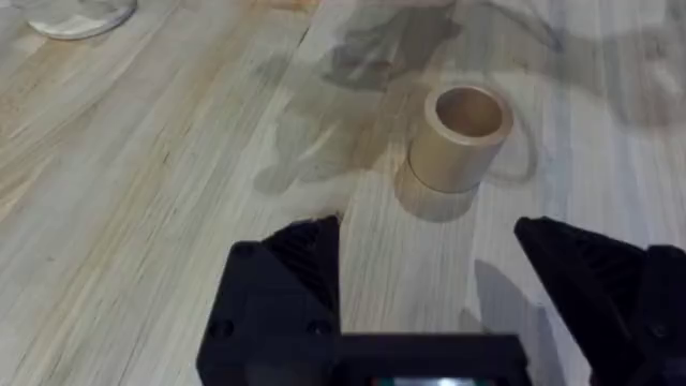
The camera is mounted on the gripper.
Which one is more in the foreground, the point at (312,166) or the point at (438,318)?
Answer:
the point at (438,318)
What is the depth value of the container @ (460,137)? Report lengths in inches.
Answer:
9.7 inches
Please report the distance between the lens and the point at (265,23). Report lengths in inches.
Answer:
15.3 inches
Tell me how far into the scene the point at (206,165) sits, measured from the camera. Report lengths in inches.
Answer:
11.8 inches
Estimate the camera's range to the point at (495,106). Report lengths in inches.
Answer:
10.4 inches
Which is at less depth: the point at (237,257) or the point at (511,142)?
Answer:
the point at (237,257)
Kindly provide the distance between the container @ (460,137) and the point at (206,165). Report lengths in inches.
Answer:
7.4 inches
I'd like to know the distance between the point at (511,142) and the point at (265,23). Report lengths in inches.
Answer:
10.2 inches
